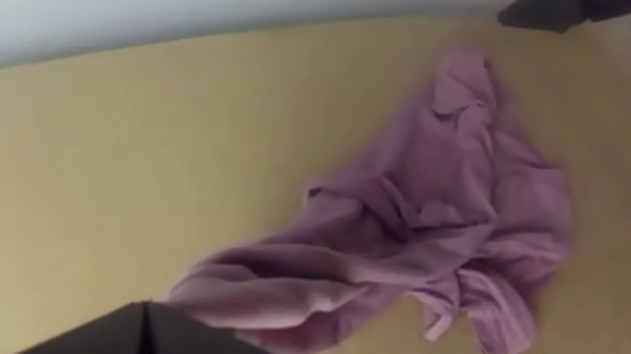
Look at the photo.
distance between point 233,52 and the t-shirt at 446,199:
284 millimetres
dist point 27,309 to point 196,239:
146 millimetres
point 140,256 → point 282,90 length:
249 millimetres
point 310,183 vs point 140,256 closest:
point 140,256
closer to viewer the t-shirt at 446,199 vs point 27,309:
point 27,309
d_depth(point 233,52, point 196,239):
170 millimetres
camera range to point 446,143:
573 millimetres
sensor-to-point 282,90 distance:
568 millimetres
